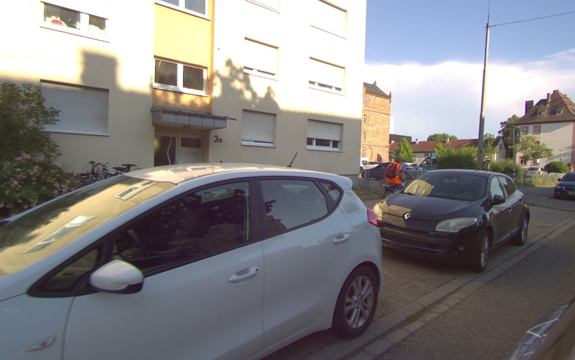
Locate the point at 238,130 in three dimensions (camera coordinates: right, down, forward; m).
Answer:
(-1.94, -1.90, 12.65)

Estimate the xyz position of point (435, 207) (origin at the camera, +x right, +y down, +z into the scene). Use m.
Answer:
(2.27, 0.40, 5.08)

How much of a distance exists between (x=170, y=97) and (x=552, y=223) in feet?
40.3

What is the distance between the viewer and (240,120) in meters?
12.7

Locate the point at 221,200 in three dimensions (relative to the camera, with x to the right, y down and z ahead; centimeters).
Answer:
(-72, 21, 351)

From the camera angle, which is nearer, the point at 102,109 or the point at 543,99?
the point at 102,109

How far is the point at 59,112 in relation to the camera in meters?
9.07

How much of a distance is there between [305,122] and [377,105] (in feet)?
215

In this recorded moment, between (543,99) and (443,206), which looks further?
(543,99)

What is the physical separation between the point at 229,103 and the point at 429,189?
8.06 m

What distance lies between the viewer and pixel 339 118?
636 inches

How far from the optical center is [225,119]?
11.3 metres

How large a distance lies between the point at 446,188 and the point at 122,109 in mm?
9374

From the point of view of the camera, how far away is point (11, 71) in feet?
27.1

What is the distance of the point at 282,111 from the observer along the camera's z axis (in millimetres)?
13917

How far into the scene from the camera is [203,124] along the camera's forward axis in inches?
418

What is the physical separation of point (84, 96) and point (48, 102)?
938mm

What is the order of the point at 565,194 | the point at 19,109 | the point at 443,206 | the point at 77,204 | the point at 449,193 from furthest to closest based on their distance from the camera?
the point at 565,194, the point at 19,109, the point at 449,193, the point at 443,206, the point at 77,204

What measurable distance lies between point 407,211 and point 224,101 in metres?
8.87

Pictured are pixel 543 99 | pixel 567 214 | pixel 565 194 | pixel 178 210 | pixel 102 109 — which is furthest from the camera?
pixel 543 99

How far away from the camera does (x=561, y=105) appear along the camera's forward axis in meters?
71.2

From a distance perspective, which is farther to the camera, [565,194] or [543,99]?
[543,99]

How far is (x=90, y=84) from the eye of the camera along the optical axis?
9.41 m
